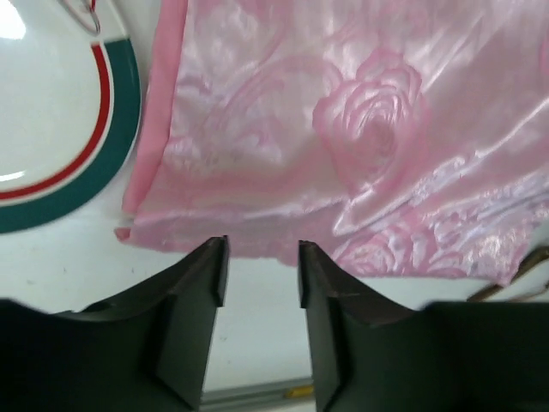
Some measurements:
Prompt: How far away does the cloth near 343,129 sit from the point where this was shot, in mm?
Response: 295mm

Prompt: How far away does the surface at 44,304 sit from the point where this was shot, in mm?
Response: 278mm

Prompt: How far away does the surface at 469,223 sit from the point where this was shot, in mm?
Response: 397mm

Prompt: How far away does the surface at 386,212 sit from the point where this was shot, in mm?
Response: 325mm

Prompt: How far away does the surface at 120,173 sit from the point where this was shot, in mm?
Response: 252mm

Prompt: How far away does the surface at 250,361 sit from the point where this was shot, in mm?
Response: 397mm

